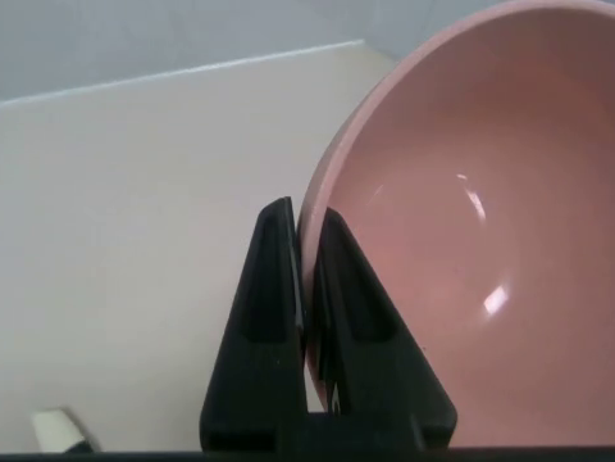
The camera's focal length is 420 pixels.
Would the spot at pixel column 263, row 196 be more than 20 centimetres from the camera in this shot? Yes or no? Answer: Yes
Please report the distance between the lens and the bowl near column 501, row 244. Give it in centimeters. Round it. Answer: 17
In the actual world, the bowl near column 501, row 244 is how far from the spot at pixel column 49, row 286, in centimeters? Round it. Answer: 31
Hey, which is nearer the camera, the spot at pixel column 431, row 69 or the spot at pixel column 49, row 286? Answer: spot at pixel column 431, row 69
